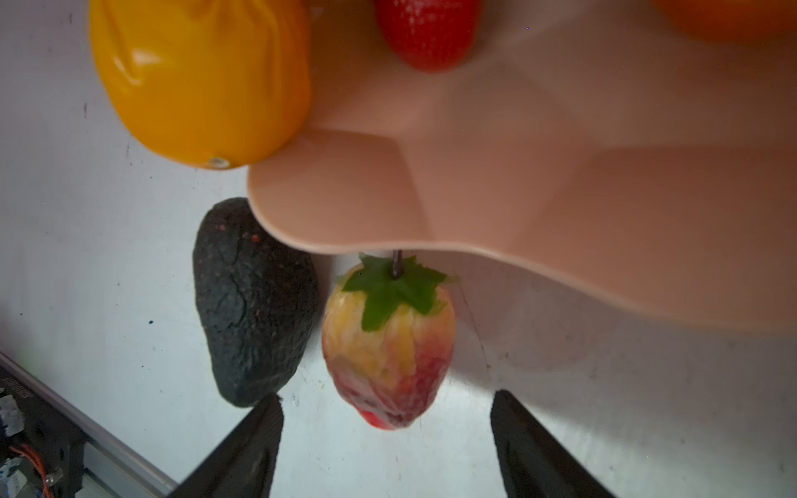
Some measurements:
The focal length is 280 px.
Operator: In the camera on the hand, the strawberry-like fruit at pixel 388,349 is how much up or down from the gripper center line? A rough figure will do.
Robot: up: 2 cm
Operator: Checking alignment with the peach-pink fruit bowl at pixel 517,194: does the arm go left or right?
Robot: right
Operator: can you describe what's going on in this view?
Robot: a dark two-fingered gripper is pointed at a pale surface with some fruit-like items on it. a peach-pink dish takes up much of the upper part of the view, with more colorful fruit-like items in and around it. some wires and hardware show in the bottom left corner.
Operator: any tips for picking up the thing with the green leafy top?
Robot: grip it gently around the sides of its body, and watch that you don't bump the dish right above it.
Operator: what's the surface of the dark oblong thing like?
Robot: rough and bumpy
